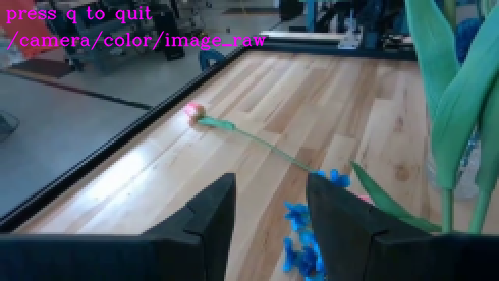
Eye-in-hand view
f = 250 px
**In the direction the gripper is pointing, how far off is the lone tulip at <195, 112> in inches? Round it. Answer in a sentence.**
Along the tool axis, the lone tulip at <195, 112> sits beyond the tool tip by 16 inches.

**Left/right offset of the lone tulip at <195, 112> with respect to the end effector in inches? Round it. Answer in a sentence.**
The arm's lateral step to align the jaws with the lone tulip at <195, 112> is 5 inches left.

